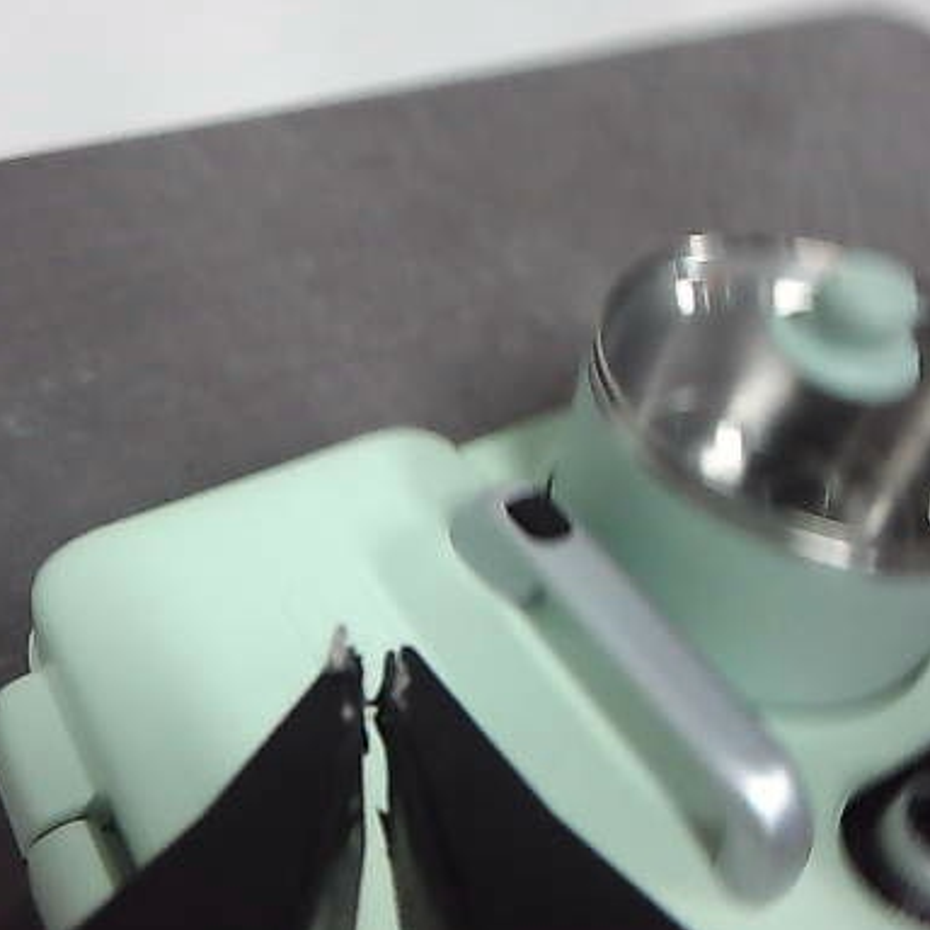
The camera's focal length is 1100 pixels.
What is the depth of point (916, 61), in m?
0.905
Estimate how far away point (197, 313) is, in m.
0.593
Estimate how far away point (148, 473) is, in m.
0.506
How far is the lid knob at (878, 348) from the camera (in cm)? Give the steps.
Physical size: about 4.8 cm
Edges: (819, 283), (912, 385)
Apparent size = sqrt((912 - 819)^2 + (385 - 283)^2) = 138 px
Distance = focal length * physical size / apparent size = 1100 * 4.8 / 138 = 38.3 cm
